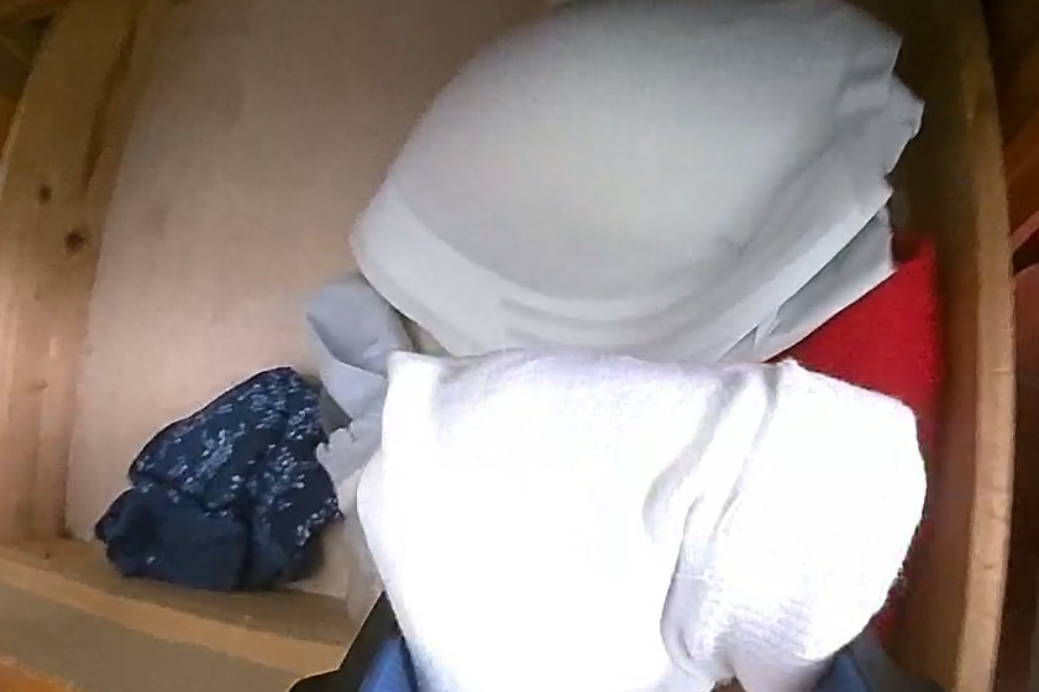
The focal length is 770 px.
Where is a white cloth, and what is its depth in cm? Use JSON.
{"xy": [587, 533], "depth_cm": 9.1}
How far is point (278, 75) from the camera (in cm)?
27.9
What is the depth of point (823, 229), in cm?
18.2
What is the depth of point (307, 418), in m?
0.240
